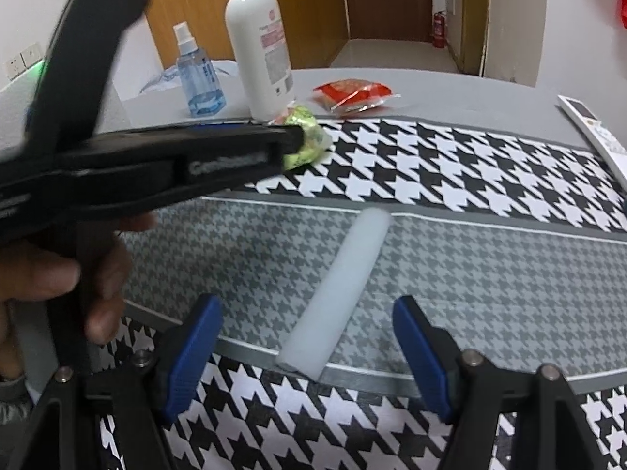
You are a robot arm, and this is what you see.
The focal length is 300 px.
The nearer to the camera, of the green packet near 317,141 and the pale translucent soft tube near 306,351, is the pale translucent soft tube.
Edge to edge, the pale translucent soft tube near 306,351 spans 2 centimeters.
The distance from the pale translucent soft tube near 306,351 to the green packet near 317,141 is 16 centimeters.
